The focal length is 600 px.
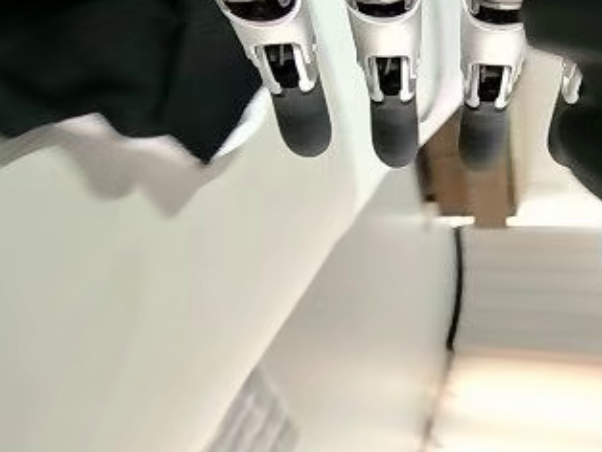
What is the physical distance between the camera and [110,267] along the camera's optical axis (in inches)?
16.68

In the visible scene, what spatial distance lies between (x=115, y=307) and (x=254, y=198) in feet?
0.510

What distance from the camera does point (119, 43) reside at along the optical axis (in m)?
0.351

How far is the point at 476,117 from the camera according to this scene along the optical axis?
0.157 meters

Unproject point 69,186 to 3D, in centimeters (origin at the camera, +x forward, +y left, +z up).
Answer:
(39.7, 13.2, 2.1)

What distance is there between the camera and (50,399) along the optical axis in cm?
40.2

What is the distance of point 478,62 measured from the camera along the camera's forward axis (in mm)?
145

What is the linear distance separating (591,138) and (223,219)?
1.468ft

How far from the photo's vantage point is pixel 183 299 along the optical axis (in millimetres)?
477

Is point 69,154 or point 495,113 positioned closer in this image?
point 495,113

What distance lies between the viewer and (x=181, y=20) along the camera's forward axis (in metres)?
0.350

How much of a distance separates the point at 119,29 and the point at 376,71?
8.97 inches

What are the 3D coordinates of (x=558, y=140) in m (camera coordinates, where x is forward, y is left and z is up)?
(0.074, -0.034, 0.011)

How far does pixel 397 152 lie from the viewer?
173mm

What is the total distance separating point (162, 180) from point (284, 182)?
0.151 m

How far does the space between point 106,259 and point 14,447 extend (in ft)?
0.403

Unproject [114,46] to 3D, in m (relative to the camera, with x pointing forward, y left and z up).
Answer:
(0.351, 0.093, 0.091)

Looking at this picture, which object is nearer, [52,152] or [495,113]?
[495,113]

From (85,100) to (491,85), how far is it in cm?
27.3

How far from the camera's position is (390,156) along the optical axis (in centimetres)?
17.4
